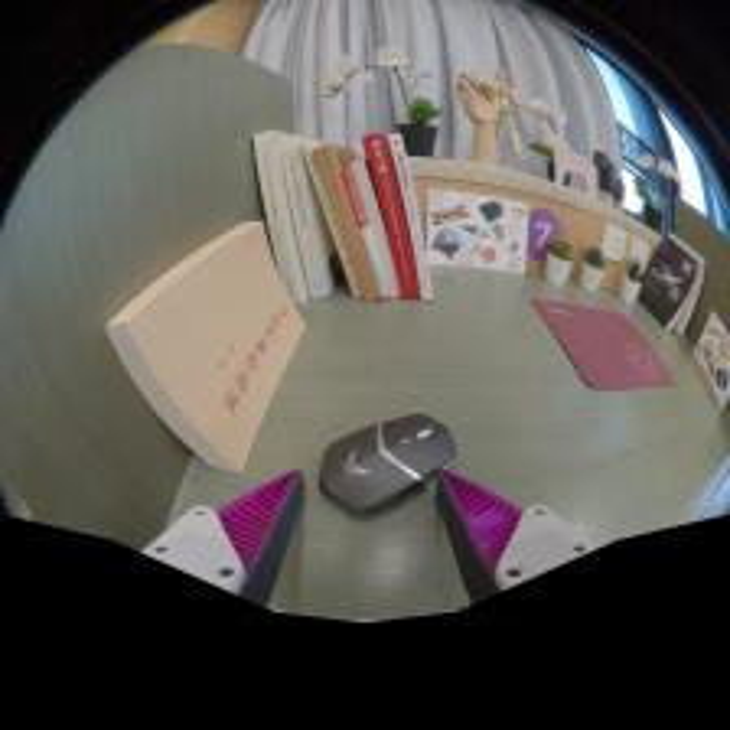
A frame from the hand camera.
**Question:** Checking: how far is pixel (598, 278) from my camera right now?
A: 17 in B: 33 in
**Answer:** A

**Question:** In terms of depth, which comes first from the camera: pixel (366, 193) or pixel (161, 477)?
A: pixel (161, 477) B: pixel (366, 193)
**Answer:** A

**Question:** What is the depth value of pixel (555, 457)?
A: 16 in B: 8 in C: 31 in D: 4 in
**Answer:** B

